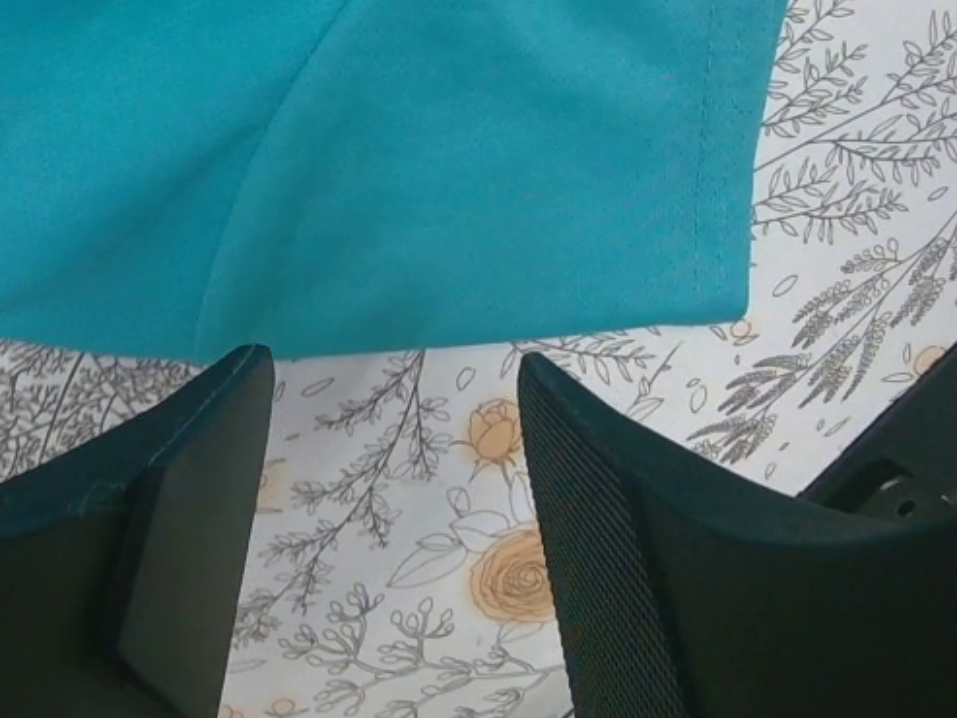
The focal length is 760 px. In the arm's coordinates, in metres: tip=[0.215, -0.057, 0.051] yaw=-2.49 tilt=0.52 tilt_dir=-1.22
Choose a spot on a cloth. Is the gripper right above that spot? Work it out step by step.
Cloth: at (132, 61)
Spot straight below the gripper: (365, 290)
Offset right in the picture: about -0.047 m
Offset up in the picture: about 0.054 m
Picture right, in the arm's axes = (cos(yaw), sin(yaw)) = (cos(-2.49), sin(-2.49)) = (-0.795, -0.606)
Picture up, in the arm's axes = (-sin(yaw), cos(yaw)) = (0.606, -0.795)
Move = offset right * picture right + offset up * picture up = -0.047 * (-0.795, -0.606) + 0.054 * (0.606, -0.795) = (0.070, -0.014) m
Target = tip + move = (0.215, -0.057) + (0.070, -0.014) = (0.285, -0.071) m
Distance to move = sqrt(0.070^2 + (-0.014)^2) = 0.071 m
Lined up (within 0.02 m)? 0.071 >= 0.02, so no
